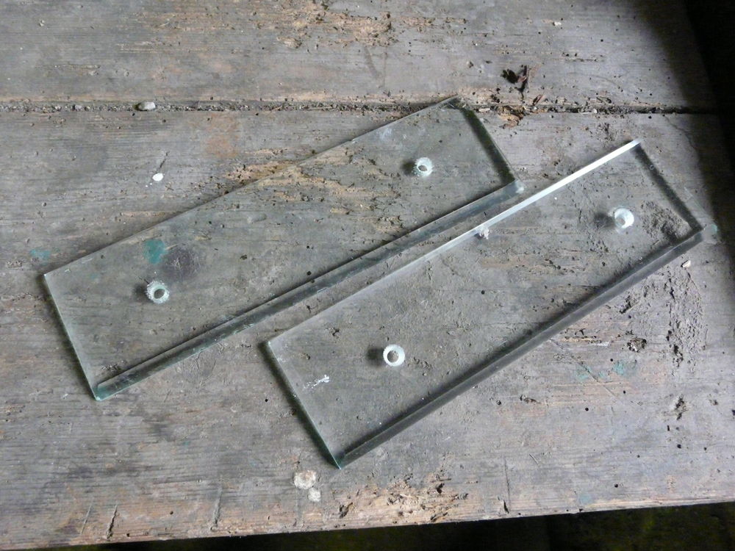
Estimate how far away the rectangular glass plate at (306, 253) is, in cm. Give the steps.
Endpoints: (68, 341), (489, 133)
Real size ≈ 30.3 cm
Apparent size = √((489 - 68)² + (341 - 133)²) = 470 px
Focal length ≈ 600 px
Depth = focal length × real size / apparent size = 600 × 30.3 / 470 = 38.7 cm
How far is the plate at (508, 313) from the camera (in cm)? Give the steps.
Endpoints: (299, 410), (672, 187)
Real size ≈ 27.8 cm
Apparent size = √((672 - 299)² + (410 - 187)²) = 435 px
Depth = focal length × real size / apparent size = 600 × 27.8 / 435 = 38.3 cm
